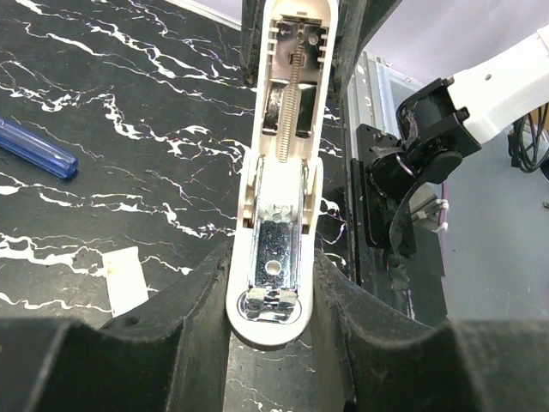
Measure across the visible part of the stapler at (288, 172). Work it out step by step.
Actual size ≈ 2.7 cm
Edges: (242, 168), (322, 175)
Size in pixels = √((322 − 242)² + (175 − 168)²) = 80 px
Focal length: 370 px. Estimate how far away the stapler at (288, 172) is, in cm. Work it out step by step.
Depth = focal length × actual size ÷ size in pixels = 370 × 2.7 ÷ 80 = 12.5 cm
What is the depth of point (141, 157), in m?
0.38
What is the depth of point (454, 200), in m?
0.55
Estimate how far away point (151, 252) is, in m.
0.33
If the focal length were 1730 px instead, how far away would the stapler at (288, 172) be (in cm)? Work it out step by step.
Depth = focal length × actual size ÷ size in pixels = 1730 × 2.7 ÷ 80 = 58.4 cm
